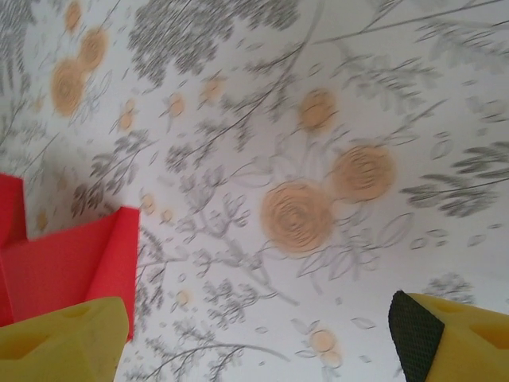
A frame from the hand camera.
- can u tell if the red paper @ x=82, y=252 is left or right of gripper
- left
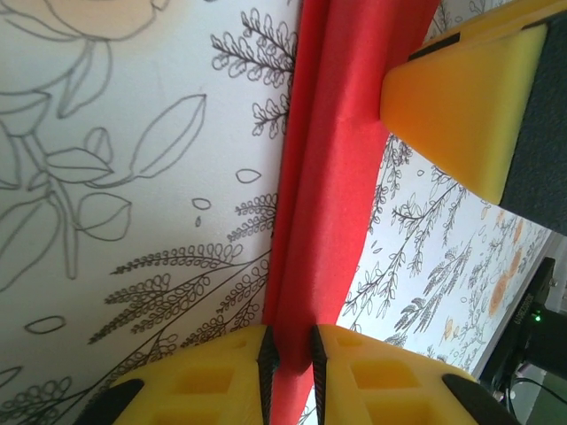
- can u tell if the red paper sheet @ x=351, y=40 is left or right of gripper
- right
